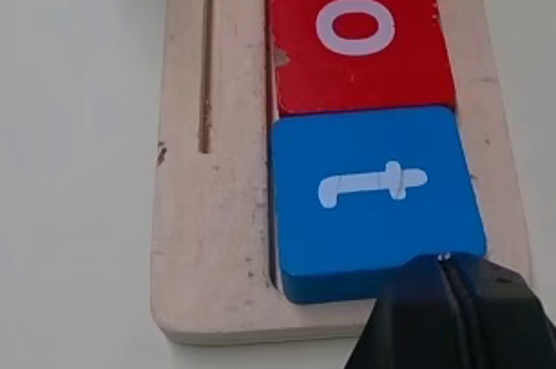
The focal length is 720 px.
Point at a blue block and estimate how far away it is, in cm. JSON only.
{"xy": [401, 203], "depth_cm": 11.3}
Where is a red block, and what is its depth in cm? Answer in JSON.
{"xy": [359, 44], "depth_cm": 12.8}
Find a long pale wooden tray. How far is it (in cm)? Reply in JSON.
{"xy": [214, 266], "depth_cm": 11.7}
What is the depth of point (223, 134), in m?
0.127
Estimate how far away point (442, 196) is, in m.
0.114
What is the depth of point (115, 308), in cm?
11.8
